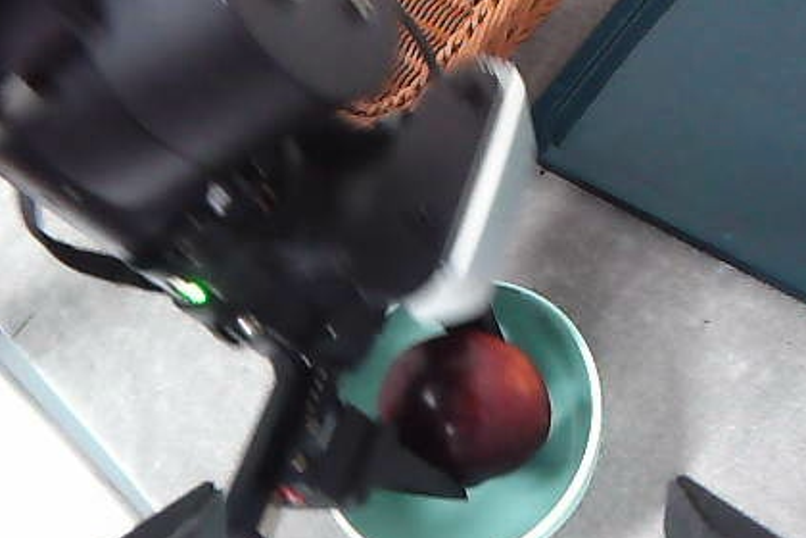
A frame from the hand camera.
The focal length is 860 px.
i need the depth for the plum at column 471, row 400
Report lengths in mm.
307
what depth is the bowl at column 572, row 429 at
Report lengths in mm.
338
Could a parallel gripper set to 90mm close around the plum at column 471, row 400?
Yes
